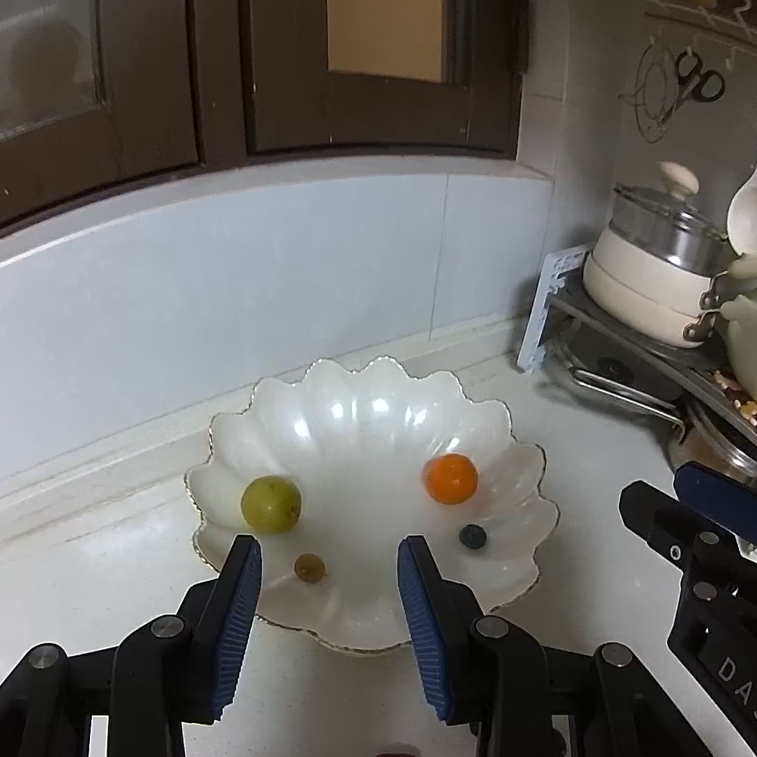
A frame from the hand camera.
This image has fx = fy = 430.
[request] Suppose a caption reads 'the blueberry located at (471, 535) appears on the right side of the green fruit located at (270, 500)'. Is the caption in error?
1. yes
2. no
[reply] 2
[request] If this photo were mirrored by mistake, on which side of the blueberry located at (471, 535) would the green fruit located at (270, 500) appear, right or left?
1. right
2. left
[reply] 1
